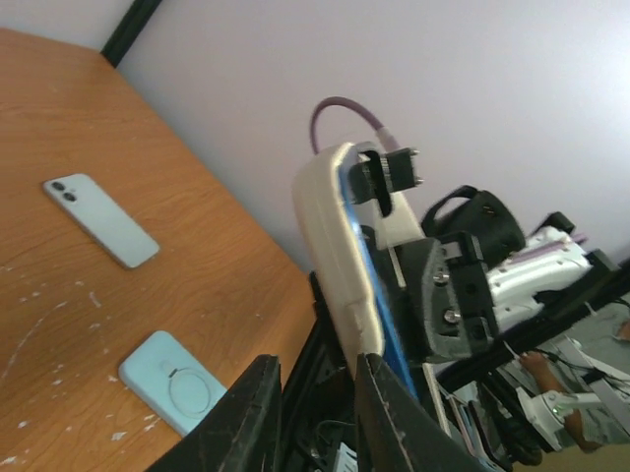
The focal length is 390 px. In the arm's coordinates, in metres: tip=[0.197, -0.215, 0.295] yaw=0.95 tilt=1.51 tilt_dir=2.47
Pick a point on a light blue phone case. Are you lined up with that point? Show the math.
Light blue phone case: pixel (162, 374)
Going straight down, the gripper lands at: (317, 377)
Error right in the image: about 0.054 m (measured in the arm's xy plane; from this camera angle, the point appears left of the landing spot)
Error up in the image: about 0.211 m
Image right, in the arm's axes = (cos(yaw), sin(yaw)) = (cos(0.95), sin(0.95)) = (0.582, 0.813)
Image up, in the arm's axes = (-sin(yaw), cos(yaw)) = (-0.813, 0.582)
Move = error right * image right + error up * image up = 0.054 * (0.582, 0.813) + 0.211 * (-0.813, 0.582) = (-0.140, 0.167) m
Goal = tip + move = (0.197, -0.215) + (-0.140, 0.167) = (0.057, -0.048) m
Length of the move = sqrt((-0.140)^2 + 0.167^2) = 0.218 m
Lined up (within 0.02 m)? 0.218 >= 0.02, so no
